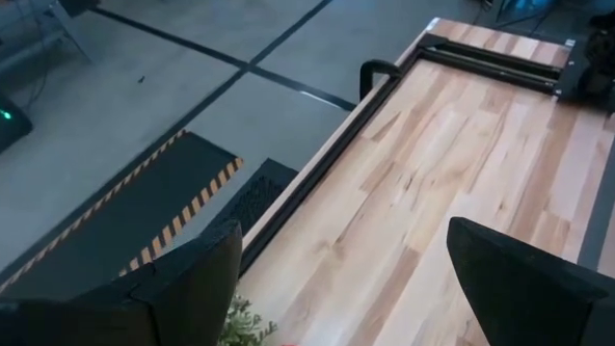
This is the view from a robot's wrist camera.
Input: Looking at this photo, what's the depth of the spot at (204, 155)? Roughly is fine.
Output: It's roughly 2.0 meters from the lens.
Input: Range to the spot at (53, 107)? Roughly is fine.
Output: It's roughly 2.5 meters from the lens.
Input: Which one is farther, camera-wise: the spot at (306, 17) or the spot at (344, 88)?
Output: The spot at (306, 17) is farther.
